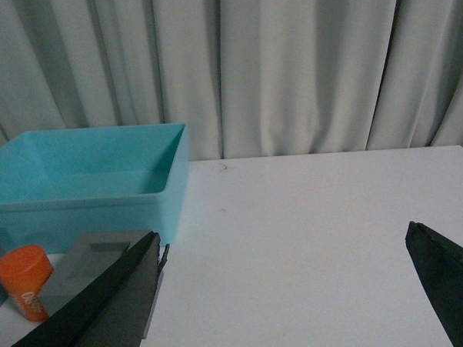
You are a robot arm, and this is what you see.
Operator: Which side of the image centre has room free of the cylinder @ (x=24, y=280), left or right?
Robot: Right.
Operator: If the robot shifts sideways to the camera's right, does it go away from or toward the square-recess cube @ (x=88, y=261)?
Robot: Away from.
